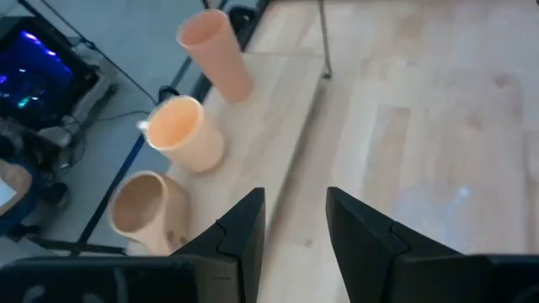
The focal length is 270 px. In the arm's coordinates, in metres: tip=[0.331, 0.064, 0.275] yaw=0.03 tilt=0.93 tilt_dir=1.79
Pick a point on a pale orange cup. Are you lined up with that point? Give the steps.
Pale orange cup: pixel (180, 129)
Where the gripper would land if lowered straight down: (336, 284)
Error right in the image ≈ -0.189 m
Error up in the image ≈ 0.197 m
Image right, in the arm's axes = (cos(yaw), sin(yaw)) = (cos(0.03), sin(0.03)) = (1.000, 0.030)
Image up, in the arm's axes = (-sin(yaw), cos(yaw)) = (-0.030, 1.000)
Move = error right × image right + error up × image up = -0.189 × (1.000, 0.030) + 0.197 × (-0.030, 1.000) = (-0.195, 0.191) m
Target = tip + move = (0.331, 0.064) + (-0.195, 0.191) = (0.136, 0.255) m
Length of the move = √((-0.195)² + 0.191²) = 0.273 m
Lined up (within 0.02 m)? 0.273 ≥ 0.02, so no
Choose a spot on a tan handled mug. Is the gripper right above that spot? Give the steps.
Tan handled mug: pixel (148, 210)
Where the gripper would land if lowered straight down: (336, 284)
Error right in the image ≈ -0.253 m
Error up in the image ≈ 0.099 m
Image right, in the arm's axes = (cos(yaw), sin(yaw)) = (cos(0.03), sin(0.03)) = (1.000, 0.030)
Image up, in the arm's axes = (-sin(yaw), cos(yaw)) = (-0.030, 1.000)
Move = error right × image right + error up × image up = -0.253 × (1.000, 0.030) + 0.099 × (-0.030, 1.000) = (-0.256, 0.091) m
Target = tip + move = (0.331, 0.064) + (-0.256, 0.091) = (0.075, 0.155) m
Length of the move = √((-0.256)² + 0.091²) = 0.272 m
Lined up (within 0.02 m)? 0.272 ≥ 0.02, so no
